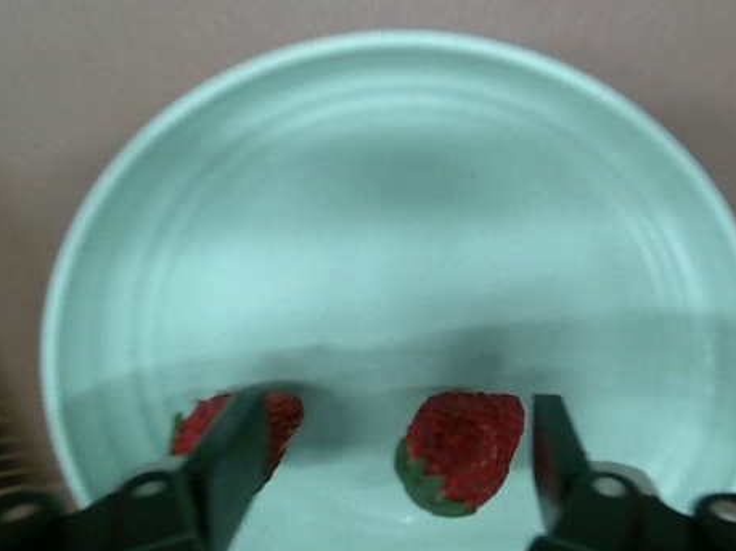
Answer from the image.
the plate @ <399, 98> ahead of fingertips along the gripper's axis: 1.3 cm.
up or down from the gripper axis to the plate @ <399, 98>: Up.
